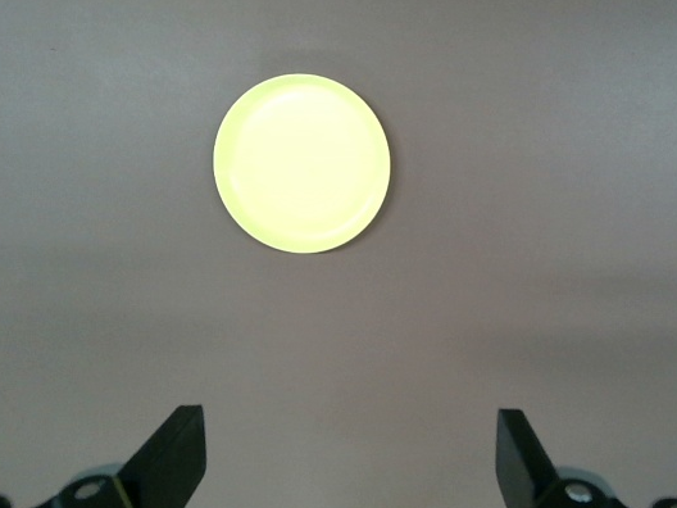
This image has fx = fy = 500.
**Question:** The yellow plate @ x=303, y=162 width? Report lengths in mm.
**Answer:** My estimate is 187 mm.

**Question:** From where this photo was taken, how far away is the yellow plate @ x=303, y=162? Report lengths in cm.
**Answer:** 52.8 cm from the camera.

